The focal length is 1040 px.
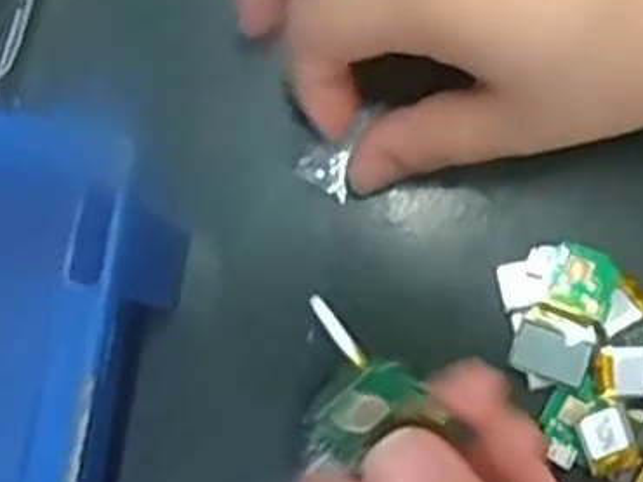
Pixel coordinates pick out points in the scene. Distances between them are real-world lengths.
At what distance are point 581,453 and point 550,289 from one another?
0.046 meters

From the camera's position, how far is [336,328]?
8.80 inches

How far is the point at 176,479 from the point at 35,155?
126 millimetres

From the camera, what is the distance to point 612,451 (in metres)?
0.284

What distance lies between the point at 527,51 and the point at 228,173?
134mm

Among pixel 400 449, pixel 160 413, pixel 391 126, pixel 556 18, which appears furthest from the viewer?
pixel 160 413

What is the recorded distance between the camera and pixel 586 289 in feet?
0.955

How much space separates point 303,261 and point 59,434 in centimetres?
13.8

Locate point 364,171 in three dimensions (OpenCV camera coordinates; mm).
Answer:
(12, -20, 293)

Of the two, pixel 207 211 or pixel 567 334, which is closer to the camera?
pixel 567 334

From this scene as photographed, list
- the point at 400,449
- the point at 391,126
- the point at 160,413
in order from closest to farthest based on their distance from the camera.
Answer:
the point at 400,449, the point at 391,126, the point at 160,413

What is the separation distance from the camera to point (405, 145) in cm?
28.3

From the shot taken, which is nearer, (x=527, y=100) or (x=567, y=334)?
(x=527, y=100)

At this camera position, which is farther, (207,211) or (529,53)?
(207,211)

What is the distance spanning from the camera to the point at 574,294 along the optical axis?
0.954 ft

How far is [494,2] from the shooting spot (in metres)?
0.244

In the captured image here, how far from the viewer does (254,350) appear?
1.136ft

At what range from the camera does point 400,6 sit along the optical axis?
0.247 meters

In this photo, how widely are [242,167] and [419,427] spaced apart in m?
0.171

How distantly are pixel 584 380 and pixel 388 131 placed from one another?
89mm

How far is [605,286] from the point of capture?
29.1 cm

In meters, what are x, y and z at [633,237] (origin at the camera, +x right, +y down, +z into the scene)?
(0.091, -0.001, 0.296)

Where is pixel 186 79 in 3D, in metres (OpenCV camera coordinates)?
(-0.046, -0.056, 0.358)
